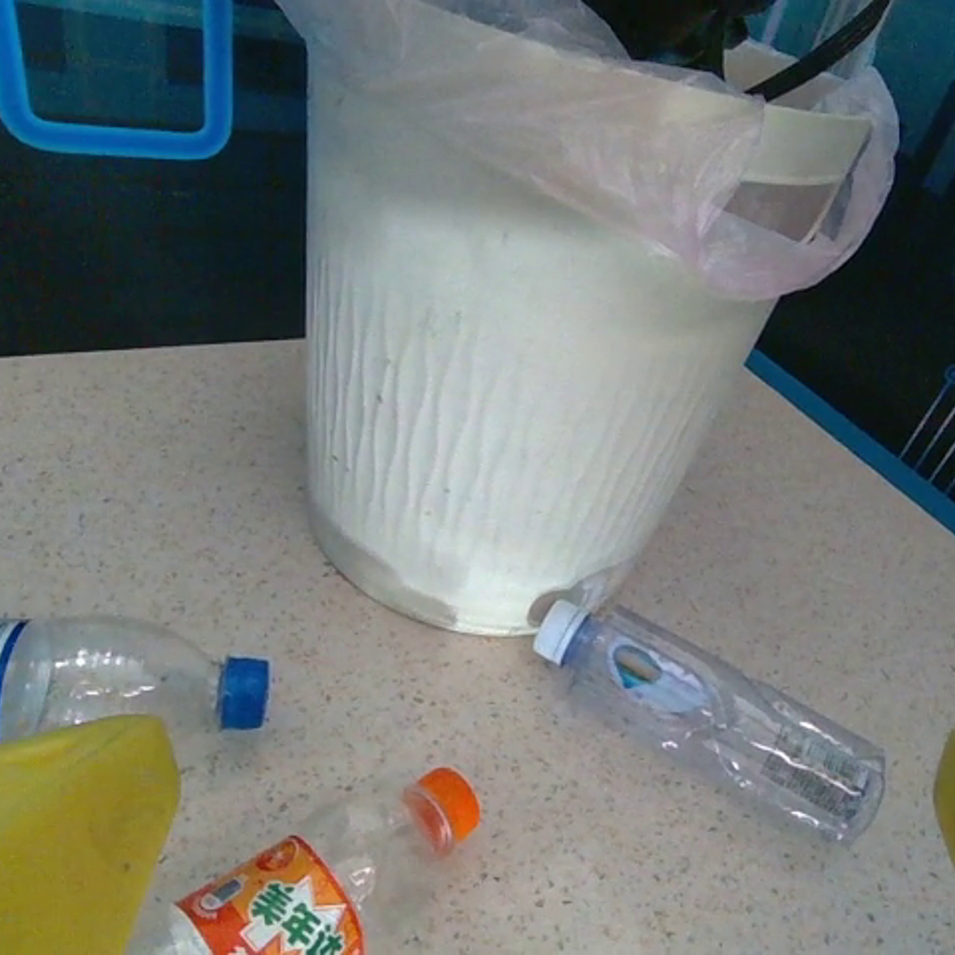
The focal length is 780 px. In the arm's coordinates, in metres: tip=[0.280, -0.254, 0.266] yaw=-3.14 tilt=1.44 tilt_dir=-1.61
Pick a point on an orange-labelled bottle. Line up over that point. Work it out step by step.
Orange-labelled bottle: at (287, 896)
Where the gripper would land: below the image
Offset right in the image ~ -0.039 m
Offset up in the image ~ 0.070 m
Image right, in the arm's axes = (cos(yaw), sin(yaw)) = (cos(-3.14), sin(-3.14)) = (-1.000, -0.002)
Image up, in the arm's axes = (-sin(yaw), cos(yaw)) = (0.002, -1.000)
Move = offset right * image right + offset up * image up = -0.039 * (-1.000, -0.002) + 0.070 * (0.002, -1.000) = (0.039, -0.070) m
New position = tip + move = (0.280, -0.254) + (0.039, -0.070) = (0.319, -0.324) m
Length of the move = sqrt(0.039**2 + (-0.070)**2) = 0.080 m
Already lined up (within 0.02 m)? 0.080 >= 0.02, so no
